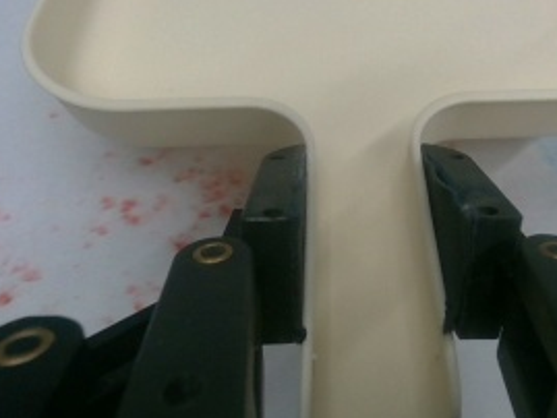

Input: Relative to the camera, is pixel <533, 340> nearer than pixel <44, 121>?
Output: yes
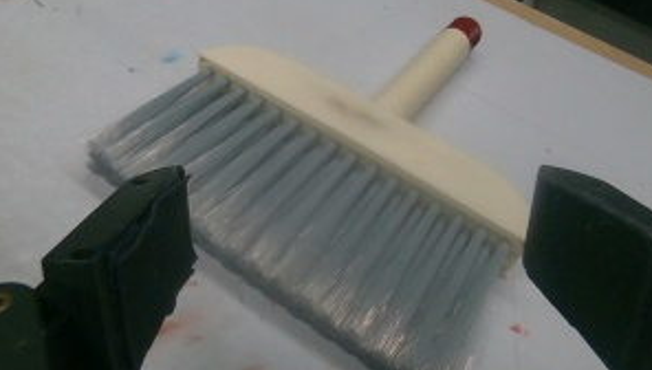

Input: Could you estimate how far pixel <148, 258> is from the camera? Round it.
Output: 8 centimetres
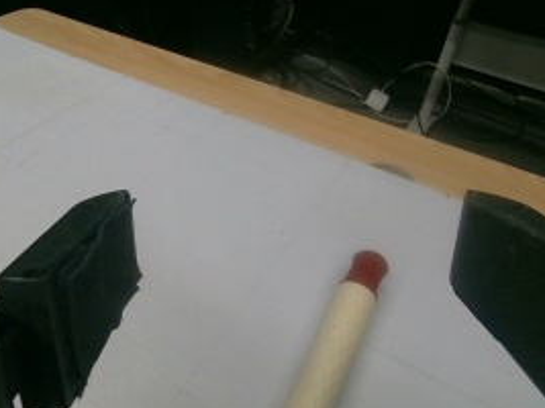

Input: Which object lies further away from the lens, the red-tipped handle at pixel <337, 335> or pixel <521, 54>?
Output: pixel <521, 54>
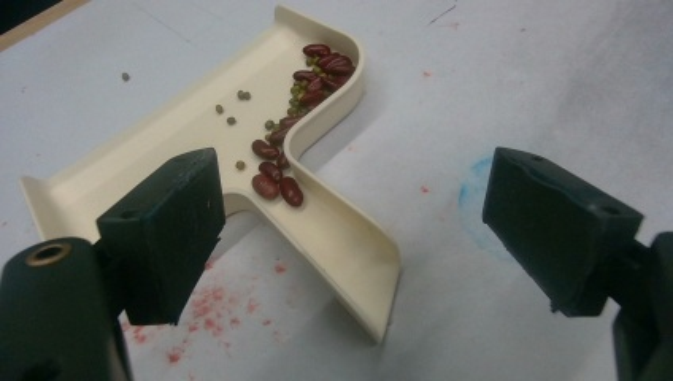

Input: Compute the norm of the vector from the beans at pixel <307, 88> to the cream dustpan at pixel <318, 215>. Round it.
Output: 8 centimetres
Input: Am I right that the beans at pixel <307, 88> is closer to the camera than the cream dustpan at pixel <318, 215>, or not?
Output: no
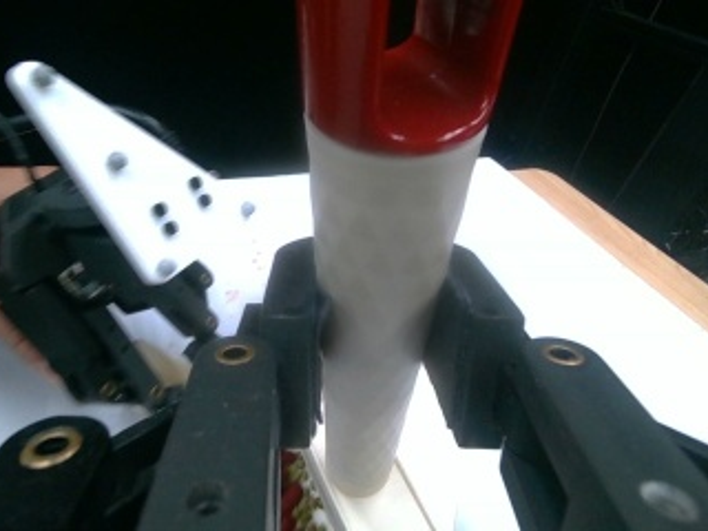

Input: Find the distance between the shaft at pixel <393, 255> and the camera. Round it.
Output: 8 centimetres
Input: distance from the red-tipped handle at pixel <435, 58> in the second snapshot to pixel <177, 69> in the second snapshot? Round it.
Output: 14 centimetres
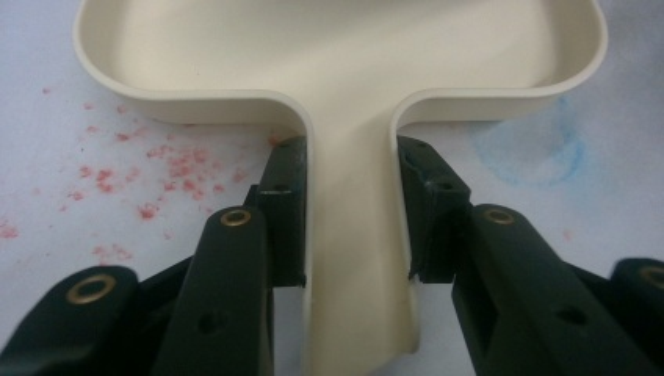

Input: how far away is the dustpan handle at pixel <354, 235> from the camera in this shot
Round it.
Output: 10 centimetres
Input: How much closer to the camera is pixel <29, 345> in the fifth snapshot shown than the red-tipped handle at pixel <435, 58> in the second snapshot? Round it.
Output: 8 centimetres
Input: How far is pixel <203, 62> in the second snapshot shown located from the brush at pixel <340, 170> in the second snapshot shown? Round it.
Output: 8 centimetres
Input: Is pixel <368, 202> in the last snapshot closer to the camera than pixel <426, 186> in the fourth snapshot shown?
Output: yes
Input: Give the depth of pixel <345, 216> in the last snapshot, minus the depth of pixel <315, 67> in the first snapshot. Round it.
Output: -2 centimetres
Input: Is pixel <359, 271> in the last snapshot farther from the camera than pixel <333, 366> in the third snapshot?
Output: no
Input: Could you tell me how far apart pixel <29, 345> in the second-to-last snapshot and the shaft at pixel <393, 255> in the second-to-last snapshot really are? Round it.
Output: 18 centimetres
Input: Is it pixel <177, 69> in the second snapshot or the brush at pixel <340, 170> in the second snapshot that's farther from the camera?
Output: pixel <177, 69> in the second snapshot
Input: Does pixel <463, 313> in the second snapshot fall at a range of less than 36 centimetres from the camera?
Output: yes
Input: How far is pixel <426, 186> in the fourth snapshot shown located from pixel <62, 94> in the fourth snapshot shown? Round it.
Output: 25 centimetres
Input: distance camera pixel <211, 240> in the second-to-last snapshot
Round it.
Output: 17 centimetres
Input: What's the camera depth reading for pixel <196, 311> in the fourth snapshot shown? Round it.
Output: 13 centimetres
